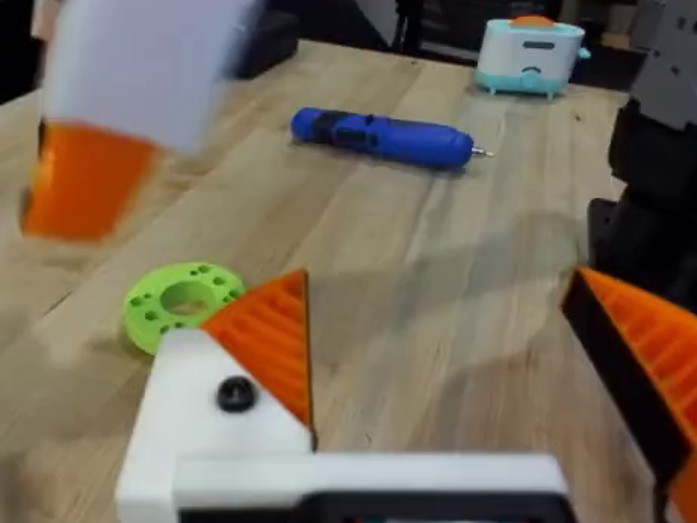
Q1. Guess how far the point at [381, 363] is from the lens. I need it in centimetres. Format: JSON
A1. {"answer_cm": 37.9}

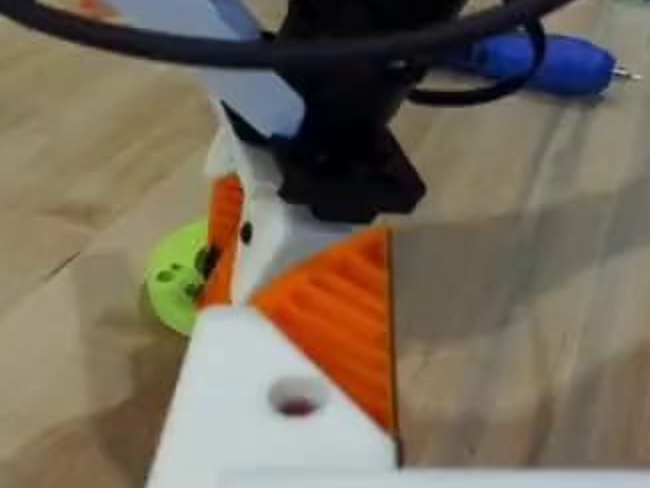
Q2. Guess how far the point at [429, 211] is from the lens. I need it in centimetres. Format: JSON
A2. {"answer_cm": 46.6}

